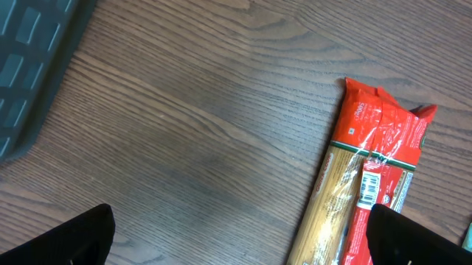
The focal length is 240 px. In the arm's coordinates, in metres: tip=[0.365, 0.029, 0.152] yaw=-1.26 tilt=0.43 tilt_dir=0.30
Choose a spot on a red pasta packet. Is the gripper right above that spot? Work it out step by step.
Red pasta packet: at (395, 136)
Going straight down, the gripper lands at: (235, 161)
Gap right in the image ~ 0.144 m
Gap up in the image ~ 0.029 m
Image right, in the arm's axes = (cos(yaw), sin(yaw)) = (cos(-1.26), sin(-1.26)) = (0.306, -0.952)
Image up, in the arm's axes = (-sin(yaw), cos(yaw)) = (0.952, 0.306)
Move = gap right * image right + gap up * image up = 0.144 * (0.306, -0.952) + 0.029 * (0.952, 0.306) = (0.072, -0.128) m
Goal = tip + move = (0.365, 0.029) + (0.072, -0.128) = (0.437, -0.099) m
Distance to move = sqrt(0.072**2 + (-0.128)**2) = 0.147 m
Lined up (within 0.02 m)? 0.147 >= 0.02, so no
